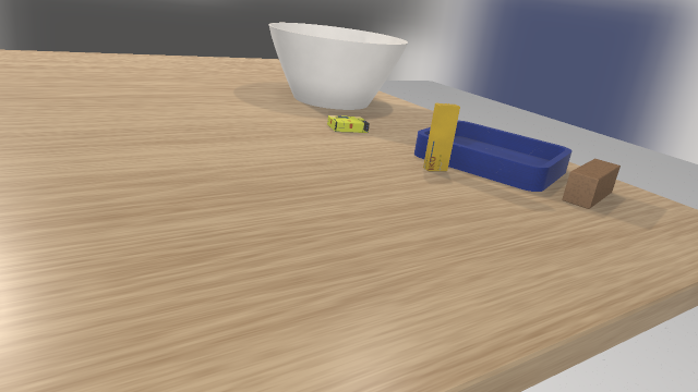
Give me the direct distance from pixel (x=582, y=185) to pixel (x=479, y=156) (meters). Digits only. 0.124
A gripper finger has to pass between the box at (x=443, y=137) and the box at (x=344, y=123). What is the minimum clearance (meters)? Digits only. 0.153
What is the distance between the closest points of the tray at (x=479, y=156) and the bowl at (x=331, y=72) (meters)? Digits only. 0.161
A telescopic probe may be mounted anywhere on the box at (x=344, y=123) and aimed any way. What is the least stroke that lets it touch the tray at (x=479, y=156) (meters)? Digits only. 0.092
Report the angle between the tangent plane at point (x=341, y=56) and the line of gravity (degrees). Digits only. 21
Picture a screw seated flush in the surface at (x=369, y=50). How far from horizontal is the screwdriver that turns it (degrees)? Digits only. 18
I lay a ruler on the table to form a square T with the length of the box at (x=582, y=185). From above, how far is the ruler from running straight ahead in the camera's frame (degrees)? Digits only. 50
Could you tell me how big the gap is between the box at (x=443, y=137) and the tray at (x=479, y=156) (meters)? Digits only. 0.012
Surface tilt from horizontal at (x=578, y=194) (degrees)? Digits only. 90
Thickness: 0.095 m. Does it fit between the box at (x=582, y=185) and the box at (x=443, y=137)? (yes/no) yes
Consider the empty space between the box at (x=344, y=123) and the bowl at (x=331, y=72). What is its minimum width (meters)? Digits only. 0.086
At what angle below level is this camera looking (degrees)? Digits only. 21
